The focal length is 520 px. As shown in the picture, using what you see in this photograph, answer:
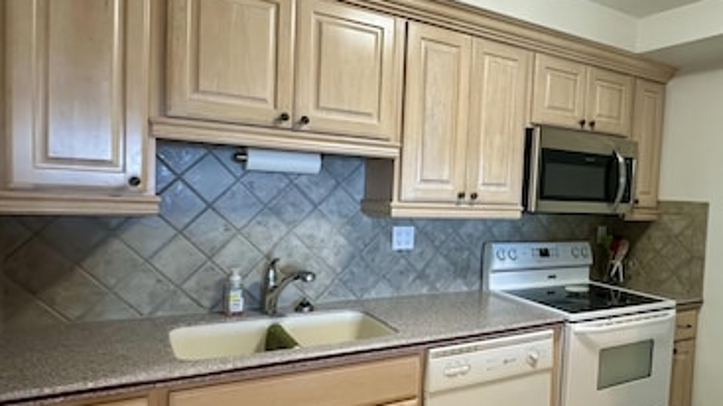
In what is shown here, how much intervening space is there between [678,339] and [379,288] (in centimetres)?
167

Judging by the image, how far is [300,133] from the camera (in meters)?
2.00

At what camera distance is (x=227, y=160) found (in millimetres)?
2199

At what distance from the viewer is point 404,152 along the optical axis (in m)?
2.18

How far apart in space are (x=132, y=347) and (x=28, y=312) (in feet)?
1.56

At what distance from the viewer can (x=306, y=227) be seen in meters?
2.34

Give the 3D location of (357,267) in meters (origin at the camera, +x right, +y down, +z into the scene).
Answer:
(0.00, 0.30, 2.44)

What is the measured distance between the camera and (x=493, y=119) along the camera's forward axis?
235cm

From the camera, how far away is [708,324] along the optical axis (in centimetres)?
259

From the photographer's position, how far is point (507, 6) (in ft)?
7.47

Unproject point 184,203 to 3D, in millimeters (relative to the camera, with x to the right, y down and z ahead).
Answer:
(-647, 8, 2147)

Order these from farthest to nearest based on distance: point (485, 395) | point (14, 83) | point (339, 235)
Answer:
point (339, 235) → point (485, 395) → point (14, 83)

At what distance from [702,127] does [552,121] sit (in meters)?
0.96

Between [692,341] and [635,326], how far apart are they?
26.2 inches

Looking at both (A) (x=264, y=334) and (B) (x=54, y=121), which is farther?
(A) (x=264, y=334)

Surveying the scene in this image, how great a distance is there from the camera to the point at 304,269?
7.65 ft

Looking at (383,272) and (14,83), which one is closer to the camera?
(14,83)

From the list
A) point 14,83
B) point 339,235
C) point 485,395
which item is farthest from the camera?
point 339,235

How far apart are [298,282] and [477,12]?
1.41 metres

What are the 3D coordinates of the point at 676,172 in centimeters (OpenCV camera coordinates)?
(184, -18, 277)

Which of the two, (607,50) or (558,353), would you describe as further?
(607,50)

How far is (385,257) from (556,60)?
1283 millimetres

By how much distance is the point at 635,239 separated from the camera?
3014 millimetres
